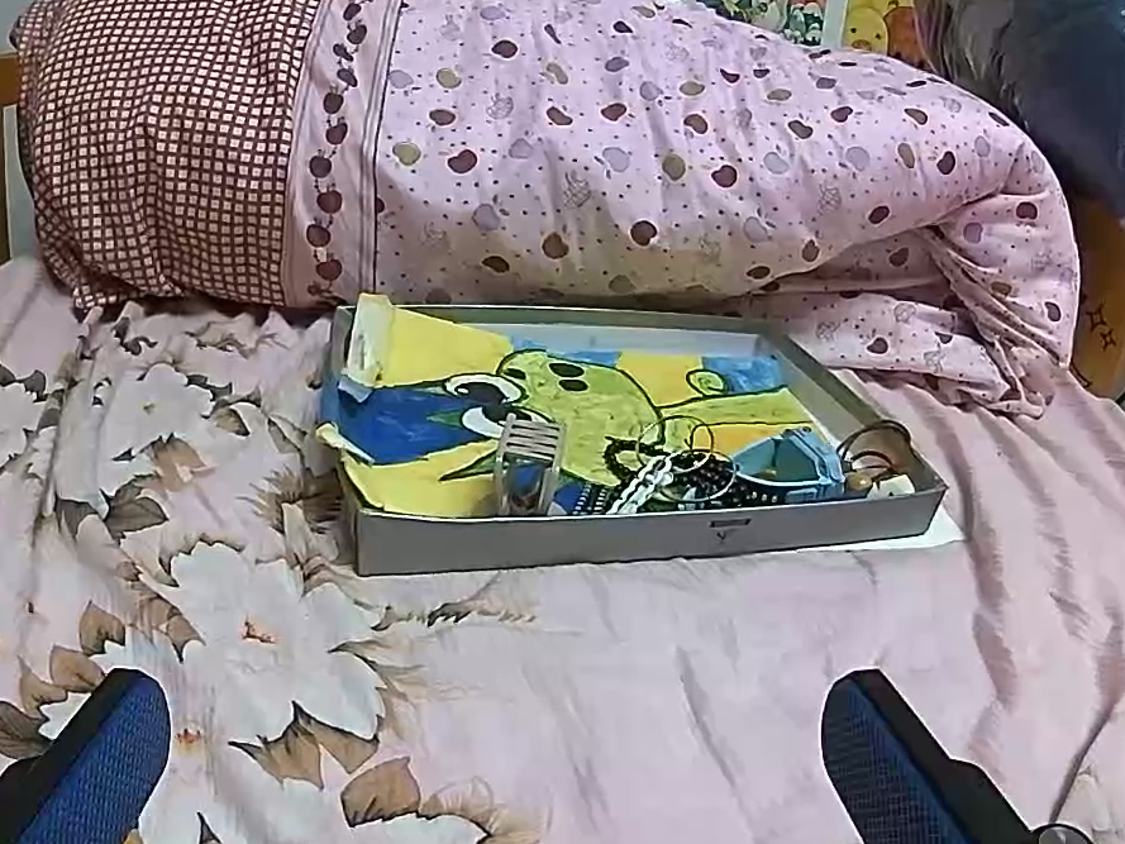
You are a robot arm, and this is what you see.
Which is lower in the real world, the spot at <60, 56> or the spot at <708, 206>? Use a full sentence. The one that's lower is the spot at <708, 206>.
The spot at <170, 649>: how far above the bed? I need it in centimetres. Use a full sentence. Measured up from the bed, the spot at <170, 649> is at 0.0 centimetres.
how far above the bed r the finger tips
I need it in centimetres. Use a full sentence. The tool tip's height over the bed is 12.4 centimetres.
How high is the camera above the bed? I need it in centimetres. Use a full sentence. The camera is 21.7 centimetres above the bed.
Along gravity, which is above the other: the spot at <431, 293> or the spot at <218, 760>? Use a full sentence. Of the spot at <431, 293> and the spot at <218, 760>, the spot at <431, 293> is higher.
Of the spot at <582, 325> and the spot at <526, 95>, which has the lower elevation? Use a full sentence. The one that's lower is the spot at <582, 325>.
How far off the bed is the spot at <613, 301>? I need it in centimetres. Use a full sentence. Measured up from the bed, the spot at <613, 301> is at 4.9 centimetres.
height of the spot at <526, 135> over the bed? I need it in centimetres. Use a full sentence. The spot at <526, 135> is 16.8 centimetres above the bed.
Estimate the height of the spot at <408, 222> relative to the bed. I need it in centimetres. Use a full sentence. Relative to the bed, the height of the spot at <408, 222> is 10.0 centimetres.
